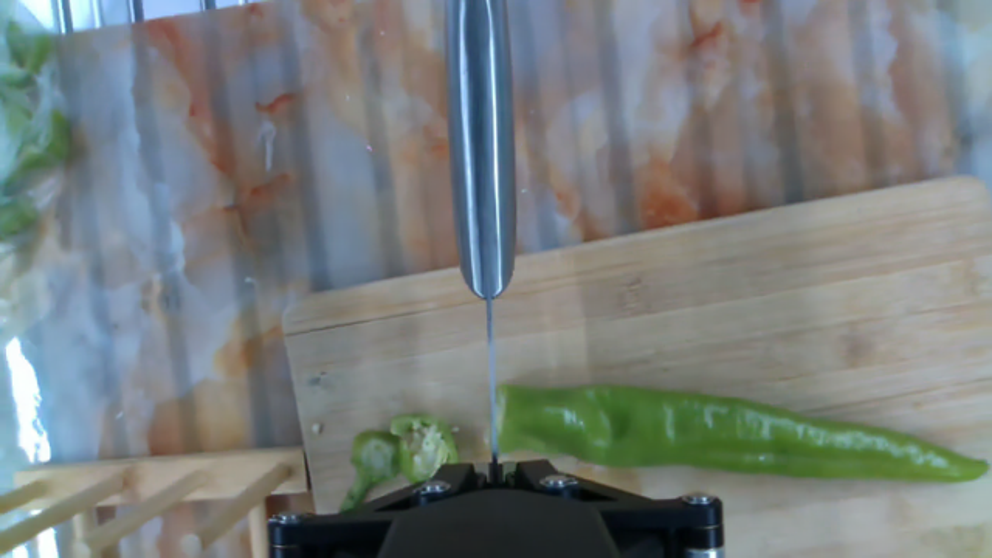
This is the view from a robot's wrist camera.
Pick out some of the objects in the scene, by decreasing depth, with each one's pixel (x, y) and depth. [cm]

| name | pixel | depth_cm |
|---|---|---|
| wooden dish rack | [242, 479] | 35.5 |
| green leafy vegetable | [34, 135] | 35.0 |
| green pepper stem piece | [358, 490] | 34.4 |
| green chili pepper | [374, 453] | 33.7 |
| green chili pepper | [427, 442] | 33.5 |
| wooden cutting board | [874, 307] | 32.5 |
| green chili pepper | [599, 425] | 31.4 |

